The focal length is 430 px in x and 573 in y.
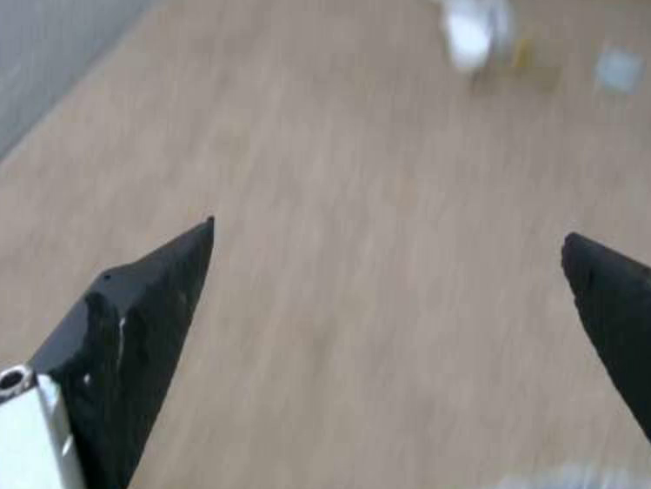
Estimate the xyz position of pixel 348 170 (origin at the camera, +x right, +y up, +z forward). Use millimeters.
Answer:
(47, 108, 823)

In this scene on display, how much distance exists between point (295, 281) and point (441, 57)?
0.695m

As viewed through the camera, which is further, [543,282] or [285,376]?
[543,282]

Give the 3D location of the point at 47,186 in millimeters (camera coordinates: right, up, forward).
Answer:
(-490, 77, 776)

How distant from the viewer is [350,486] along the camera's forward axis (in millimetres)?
506

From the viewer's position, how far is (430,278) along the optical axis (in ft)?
2.225

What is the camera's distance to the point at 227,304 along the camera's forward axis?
2.106ft

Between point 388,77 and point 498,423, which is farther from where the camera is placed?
point 388,77

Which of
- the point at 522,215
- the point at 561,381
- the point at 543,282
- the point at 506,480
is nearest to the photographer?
the point at 506,480

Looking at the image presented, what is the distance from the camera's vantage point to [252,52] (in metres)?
1.064

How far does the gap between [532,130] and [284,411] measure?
73.3 centimetres

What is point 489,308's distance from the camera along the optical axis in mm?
647

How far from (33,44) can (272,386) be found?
0.943 metres

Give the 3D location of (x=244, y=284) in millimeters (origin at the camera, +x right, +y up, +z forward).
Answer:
(-123, -46, 666)

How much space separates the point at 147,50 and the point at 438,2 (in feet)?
2.776

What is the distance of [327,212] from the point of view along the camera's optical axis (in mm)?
756

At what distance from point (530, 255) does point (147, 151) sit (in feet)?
2.389

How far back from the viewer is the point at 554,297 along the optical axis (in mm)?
663

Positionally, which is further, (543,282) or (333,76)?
(333,76)

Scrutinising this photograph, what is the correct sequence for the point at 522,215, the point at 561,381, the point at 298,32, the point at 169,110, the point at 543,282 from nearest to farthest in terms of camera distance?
the point at 561,381, the point at 543,282, the point at 522,215, the point at 169,110, the point at 298,32

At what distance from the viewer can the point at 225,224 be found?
0.735m

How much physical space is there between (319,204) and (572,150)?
1.898ft

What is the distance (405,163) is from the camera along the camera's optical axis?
84.3 centimetres
